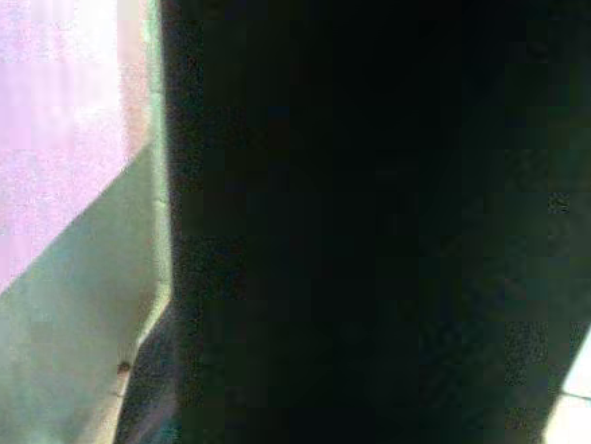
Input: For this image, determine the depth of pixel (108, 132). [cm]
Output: Looks like 71.8 cm.
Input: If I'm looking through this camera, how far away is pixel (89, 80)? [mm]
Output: Somewhere near 626 mm.
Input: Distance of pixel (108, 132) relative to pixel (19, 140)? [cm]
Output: Looks like 22.1 cm.
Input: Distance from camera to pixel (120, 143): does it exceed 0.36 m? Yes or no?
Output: Yes.
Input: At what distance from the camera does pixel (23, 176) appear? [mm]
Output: I'd say 524 mm.
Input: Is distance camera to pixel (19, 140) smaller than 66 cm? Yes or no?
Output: Yes.
